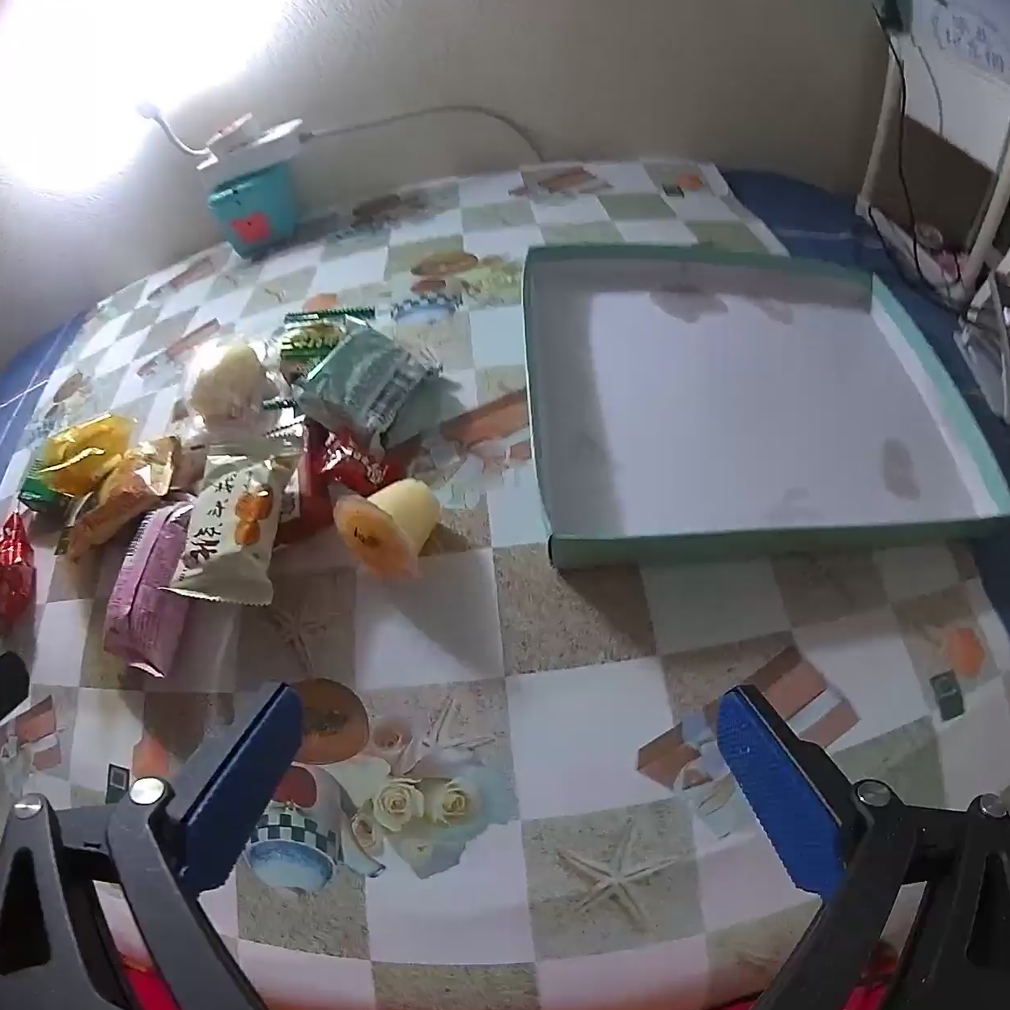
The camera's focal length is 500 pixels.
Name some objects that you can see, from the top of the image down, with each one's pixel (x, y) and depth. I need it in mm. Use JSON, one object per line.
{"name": "teal container", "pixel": [257, 211], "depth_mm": 382}
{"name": "green snack package", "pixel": [306, 340], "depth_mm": 286}
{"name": "green snack package", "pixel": [360, 388], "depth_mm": 252}
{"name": "red wrapped candy", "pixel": [345, 462], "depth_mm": 244}
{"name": "red wrapped candy", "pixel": [307, 508], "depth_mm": 232}
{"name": "pink snack package", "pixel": [144, 621], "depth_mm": 197}

